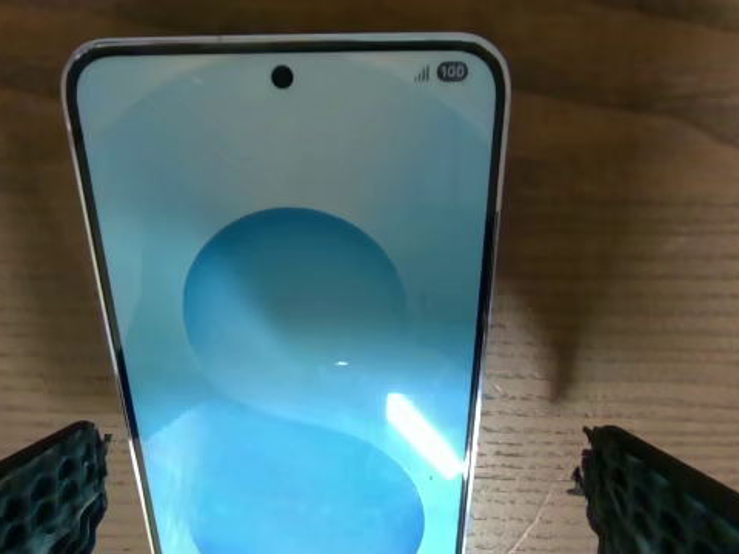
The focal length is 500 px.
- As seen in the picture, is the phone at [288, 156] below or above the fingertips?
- Above
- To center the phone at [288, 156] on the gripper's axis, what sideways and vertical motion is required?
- Left 0.008 m / up 0.054 m
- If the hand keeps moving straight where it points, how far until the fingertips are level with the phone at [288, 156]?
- 0.010 m
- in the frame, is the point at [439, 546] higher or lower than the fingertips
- Lower
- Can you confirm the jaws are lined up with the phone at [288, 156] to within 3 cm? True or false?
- False
